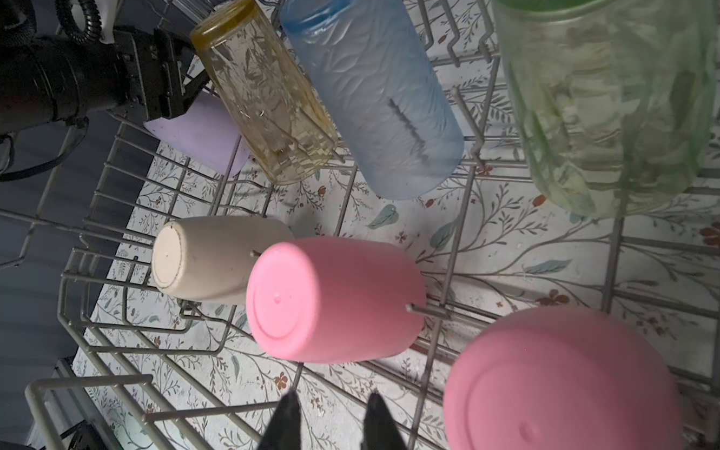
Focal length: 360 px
<question>How far is the surface at x=142, y=40 from me, looking through this camera?</question>
<answer>26.7 centimetres</answer>
<question>The surface at x=623, y=239 — depth?</question>
<answer>23.9 centimetres</answer>
<question>Estimate depth: the surface at x=620, y=46.</question>
<answer>13.1 centimetres</answer>
<question>please estimate depth for the surface at x=639, y=131</question>
<answer>16.1 centimetres</answer>
<question>Out of the surface at x=321, y=444 and the surface at x=325, y=213, which is closer in?</question>
<answer>The surface at x=321, y=444</answer>
<question>what depth is the surface at x=306, y=366 at</question>
<answer>34.7 centimetres</answer>
